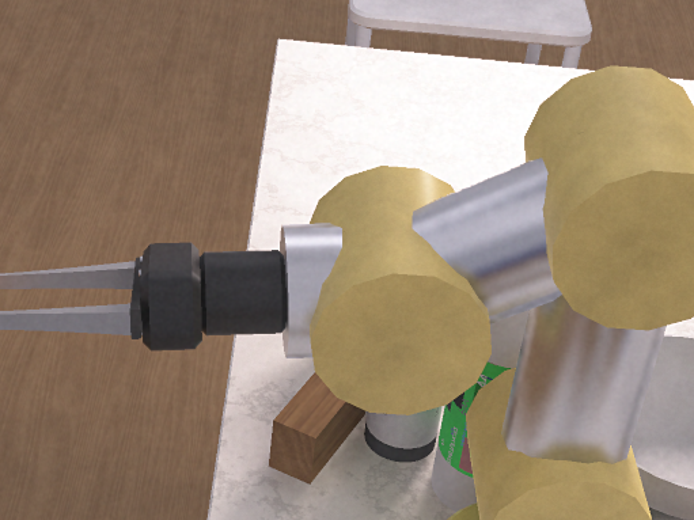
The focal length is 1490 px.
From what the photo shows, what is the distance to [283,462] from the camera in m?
1.160

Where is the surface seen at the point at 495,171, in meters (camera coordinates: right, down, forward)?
(0.154, -0.092, 1.571)

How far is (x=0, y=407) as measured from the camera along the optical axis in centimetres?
240.4

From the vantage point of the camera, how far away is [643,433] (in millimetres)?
1244

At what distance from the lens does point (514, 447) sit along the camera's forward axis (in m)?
0.977

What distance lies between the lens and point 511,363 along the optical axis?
1061mm

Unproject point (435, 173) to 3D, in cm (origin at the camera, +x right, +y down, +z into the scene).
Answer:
(9.1, -9.0, 155.7)

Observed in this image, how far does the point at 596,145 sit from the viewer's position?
84.3 cm

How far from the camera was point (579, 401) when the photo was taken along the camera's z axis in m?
0.926

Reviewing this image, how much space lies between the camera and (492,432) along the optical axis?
3.305 feet

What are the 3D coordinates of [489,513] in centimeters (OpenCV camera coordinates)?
(9.2, 16.4, 96.7)

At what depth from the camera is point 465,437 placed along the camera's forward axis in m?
1.113
